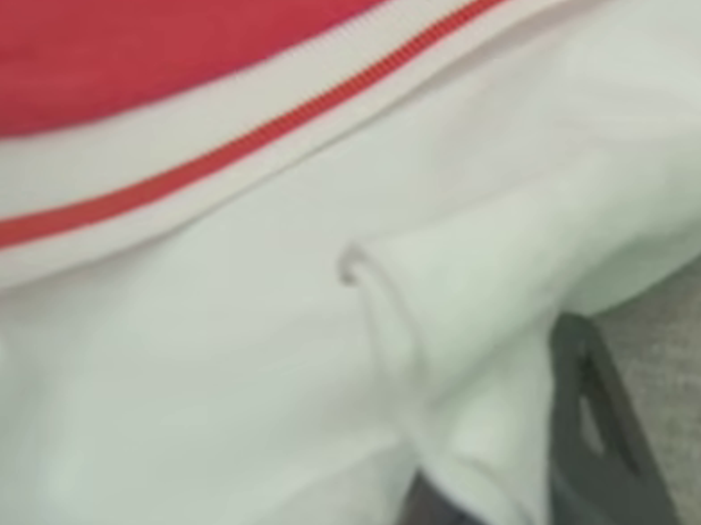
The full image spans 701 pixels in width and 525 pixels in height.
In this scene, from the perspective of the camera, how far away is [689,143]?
0.342 feet

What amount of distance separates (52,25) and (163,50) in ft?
0.055

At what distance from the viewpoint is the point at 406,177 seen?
0.124 m

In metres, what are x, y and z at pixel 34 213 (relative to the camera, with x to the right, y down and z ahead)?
(-0.038, -0.006, 0.119)

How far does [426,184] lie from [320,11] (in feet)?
0.119

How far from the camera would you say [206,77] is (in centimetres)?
13.5

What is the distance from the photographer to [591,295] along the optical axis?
10.2cm

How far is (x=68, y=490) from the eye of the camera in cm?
10.8

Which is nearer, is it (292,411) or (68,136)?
(292,411)

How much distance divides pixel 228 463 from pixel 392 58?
0.064 meters

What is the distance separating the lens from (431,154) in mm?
125

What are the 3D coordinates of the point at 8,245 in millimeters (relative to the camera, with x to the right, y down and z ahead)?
(-40, -2, 116)

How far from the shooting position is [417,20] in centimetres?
13.5

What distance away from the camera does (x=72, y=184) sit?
0.122 meters

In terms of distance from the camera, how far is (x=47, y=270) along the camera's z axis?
0.387 feet

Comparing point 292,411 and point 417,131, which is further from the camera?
point 417,131

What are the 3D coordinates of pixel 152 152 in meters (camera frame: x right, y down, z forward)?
(-0.026, -0.015, 0.128)

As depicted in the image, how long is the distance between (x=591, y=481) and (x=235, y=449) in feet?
0.150

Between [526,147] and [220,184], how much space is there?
1.66 inches

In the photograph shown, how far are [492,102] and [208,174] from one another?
0.134 feet
